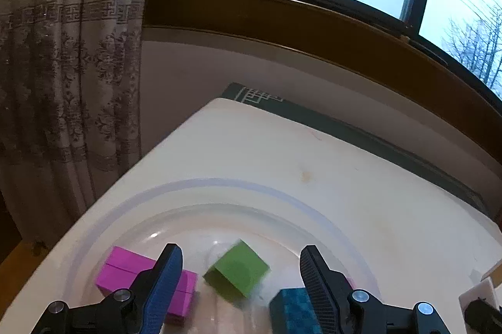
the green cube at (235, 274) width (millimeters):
29
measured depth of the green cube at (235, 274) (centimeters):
14.2
